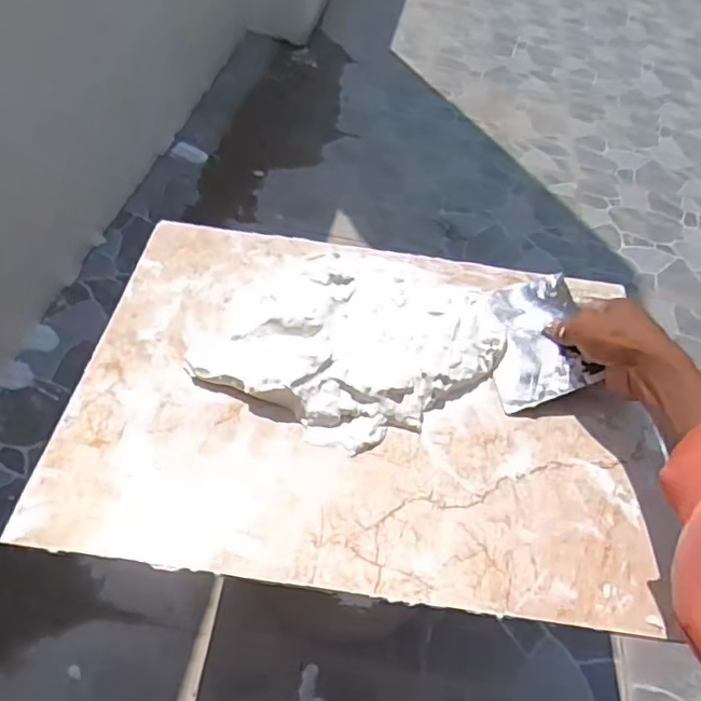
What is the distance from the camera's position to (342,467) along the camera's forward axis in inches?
19.44

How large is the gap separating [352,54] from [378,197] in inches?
26.81

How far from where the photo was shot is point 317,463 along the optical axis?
494 mm

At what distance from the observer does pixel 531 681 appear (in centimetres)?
74.7

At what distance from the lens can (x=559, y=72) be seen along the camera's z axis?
182.6 centimetres

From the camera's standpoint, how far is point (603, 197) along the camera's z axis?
143.4 cm

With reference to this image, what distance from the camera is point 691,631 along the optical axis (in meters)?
0.346

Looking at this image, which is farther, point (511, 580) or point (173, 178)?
point (173, 178)

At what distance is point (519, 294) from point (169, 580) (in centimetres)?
54.8

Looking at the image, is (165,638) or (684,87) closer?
(165,638)

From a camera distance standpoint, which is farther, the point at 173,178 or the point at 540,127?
the point at 540,127

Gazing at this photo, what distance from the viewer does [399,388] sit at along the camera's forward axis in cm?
52.6

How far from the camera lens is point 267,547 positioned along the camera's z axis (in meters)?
0.449

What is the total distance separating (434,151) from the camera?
1.482m

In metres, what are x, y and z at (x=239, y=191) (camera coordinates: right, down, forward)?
(-0.235, -0.338, 1.330)

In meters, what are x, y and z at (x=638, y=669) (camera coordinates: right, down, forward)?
(0.354, 0.391, 0.766)

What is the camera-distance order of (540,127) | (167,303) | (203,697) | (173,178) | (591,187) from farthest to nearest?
(540,127) → (591,187) → (173,178) → (203,697) → (167,303)

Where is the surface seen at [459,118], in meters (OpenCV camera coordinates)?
(0.279, -0.591, 1.591)

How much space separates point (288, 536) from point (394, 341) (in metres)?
0.196

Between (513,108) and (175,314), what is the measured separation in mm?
1379

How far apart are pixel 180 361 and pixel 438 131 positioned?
1.195 m

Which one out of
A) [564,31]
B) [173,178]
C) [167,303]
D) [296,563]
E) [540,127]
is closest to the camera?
[296,563]

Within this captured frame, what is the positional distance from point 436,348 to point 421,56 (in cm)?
155.6
